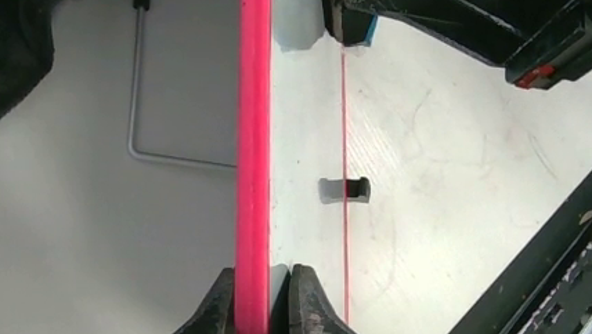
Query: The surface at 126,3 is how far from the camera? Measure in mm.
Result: About 383 millimetres
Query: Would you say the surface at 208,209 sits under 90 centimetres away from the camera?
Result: Yes
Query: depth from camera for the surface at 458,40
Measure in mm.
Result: About 271 millimetres
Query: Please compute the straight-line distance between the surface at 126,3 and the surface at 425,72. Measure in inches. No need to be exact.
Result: About 10 inches
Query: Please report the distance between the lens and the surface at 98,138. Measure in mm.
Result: About 351 millimetres
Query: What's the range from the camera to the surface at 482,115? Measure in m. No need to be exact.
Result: About 0.54 metres
